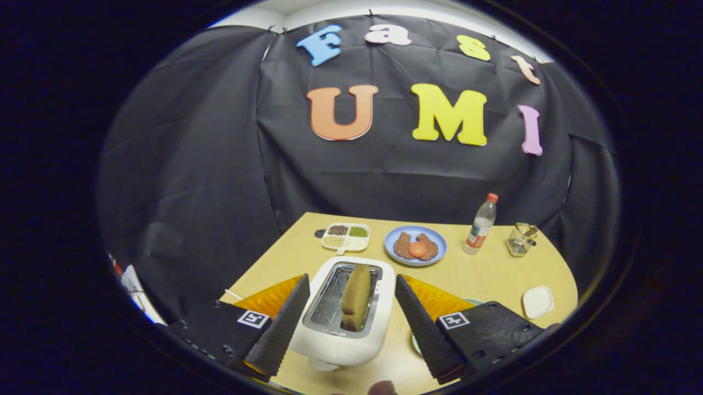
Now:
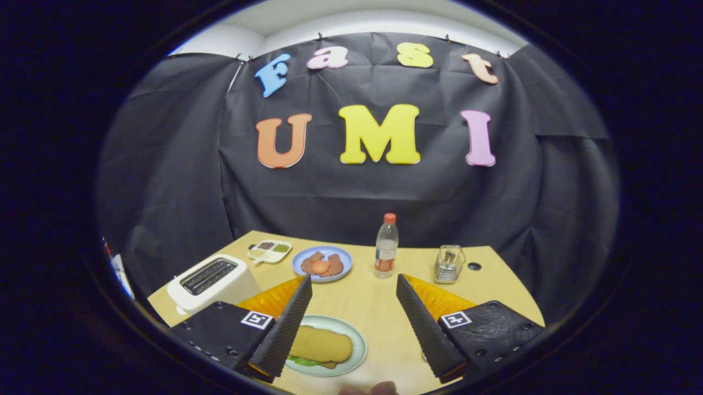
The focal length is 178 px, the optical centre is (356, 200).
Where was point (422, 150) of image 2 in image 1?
[487, 134]
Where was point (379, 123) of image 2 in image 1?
[452, 104]
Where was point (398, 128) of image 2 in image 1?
[469, 111]
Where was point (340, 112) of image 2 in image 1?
[413, 88]
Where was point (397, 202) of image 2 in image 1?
[466, 180]
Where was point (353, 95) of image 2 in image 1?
[424, 73]
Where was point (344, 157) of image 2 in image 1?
[417, 133]
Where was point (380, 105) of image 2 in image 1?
[453, 87]
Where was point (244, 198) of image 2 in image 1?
[292, 175]
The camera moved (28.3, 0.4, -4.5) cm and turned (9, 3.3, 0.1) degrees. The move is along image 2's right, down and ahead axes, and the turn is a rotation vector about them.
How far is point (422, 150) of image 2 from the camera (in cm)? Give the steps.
In image 1: (487, 134)
Lens distortion: too large to triangulate
Depth: about 72.7 cm
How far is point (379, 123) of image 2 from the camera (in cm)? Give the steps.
In image 1: (452, 104)
Lens distortion: too large to triangulate
Depth: about 73.1 cm
